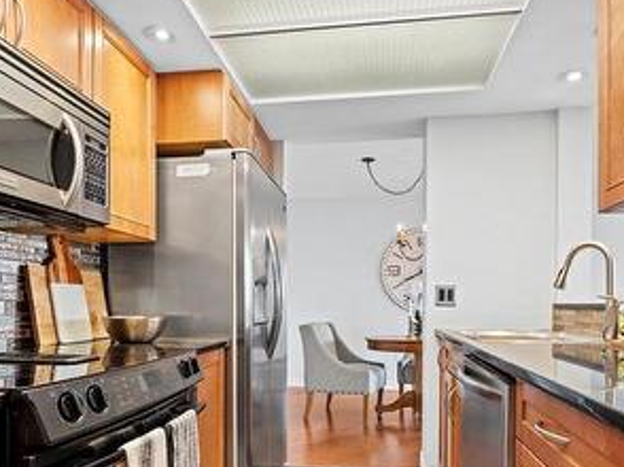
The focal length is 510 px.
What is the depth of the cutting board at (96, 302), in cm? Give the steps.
Endpoints: (89, 265), (104, 338)
Actual size ≈ 33.4 cm
Size in pixels = √((104 - 89)² + (338 - 265)²) = 75 px
Distance = focal length · actual size / size in pixels = 510 · 33.4 / 75 = 227.1 cm
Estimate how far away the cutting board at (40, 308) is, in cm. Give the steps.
Endpoints: (33, 263), (47, 353)
Actual size ≈ 34.6 cm
Size in pixels = √((47 - 33)² + (353 - 263)²) = 91 px
Distance = focal length · actual size / size in pixels = 510 · 34.6 / 91 = 193.9 cm
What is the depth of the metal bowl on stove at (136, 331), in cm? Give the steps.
Endpoints: (106, 329), (164, 329)
Actual size ≈ 22.9 cm
Size in pixels = 164 - 106 = 58 px
Distance = focal length · actual size / size in pixels = 510 · 22.9 / 58 = 201.4 cm
